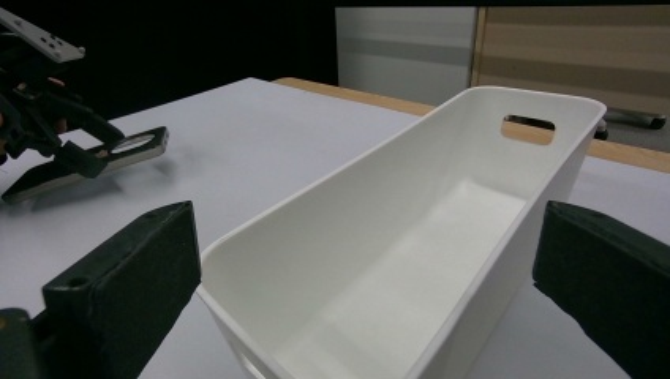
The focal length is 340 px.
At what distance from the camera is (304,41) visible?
1469mm

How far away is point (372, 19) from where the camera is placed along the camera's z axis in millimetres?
1678

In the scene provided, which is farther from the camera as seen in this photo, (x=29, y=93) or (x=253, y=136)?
(x=253, y=136)

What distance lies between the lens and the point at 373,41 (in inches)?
68.01

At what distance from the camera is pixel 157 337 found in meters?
0.072

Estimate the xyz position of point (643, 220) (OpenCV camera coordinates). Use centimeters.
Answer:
(24.7, 2.5, 27.1)

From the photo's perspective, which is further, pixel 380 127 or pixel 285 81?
pixel 285 81

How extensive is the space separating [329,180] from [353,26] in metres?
1.793

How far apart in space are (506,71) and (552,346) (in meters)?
1.447

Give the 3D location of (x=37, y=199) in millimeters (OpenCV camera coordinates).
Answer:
(-337, 12, 386)

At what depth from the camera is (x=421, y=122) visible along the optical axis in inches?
9.51

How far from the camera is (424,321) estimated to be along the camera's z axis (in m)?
0.211

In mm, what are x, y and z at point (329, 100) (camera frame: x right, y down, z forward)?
(-8, -153, 592)

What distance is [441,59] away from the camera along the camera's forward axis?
5.004 feet

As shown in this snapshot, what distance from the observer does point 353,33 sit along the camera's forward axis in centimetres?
179.1

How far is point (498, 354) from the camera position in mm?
190

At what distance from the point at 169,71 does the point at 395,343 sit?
1.173 meters

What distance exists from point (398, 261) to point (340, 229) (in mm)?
69

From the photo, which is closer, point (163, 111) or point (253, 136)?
point (253, 136)

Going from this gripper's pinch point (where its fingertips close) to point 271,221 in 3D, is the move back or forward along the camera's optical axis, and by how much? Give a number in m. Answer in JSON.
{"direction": "forward", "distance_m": 0.053}

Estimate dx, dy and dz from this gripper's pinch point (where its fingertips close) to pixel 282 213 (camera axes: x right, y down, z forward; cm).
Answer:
(-3.4, 0.6, 5.7)

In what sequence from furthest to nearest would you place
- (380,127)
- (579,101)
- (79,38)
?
(79,38) > (380,127) > (579,101)

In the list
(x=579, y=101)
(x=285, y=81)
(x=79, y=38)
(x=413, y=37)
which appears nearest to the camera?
(x=579, y=101)

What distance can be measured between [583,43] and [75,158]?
148.4cm

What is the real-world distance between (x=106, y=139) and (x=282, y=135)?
216mm

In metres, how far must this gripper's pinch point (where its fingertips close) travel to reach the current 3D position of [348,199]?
0.094

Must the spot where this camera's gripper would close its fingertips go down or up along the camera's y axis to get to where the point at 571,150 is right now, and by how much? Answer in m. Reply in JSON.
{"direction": "up", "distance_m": 0.028}
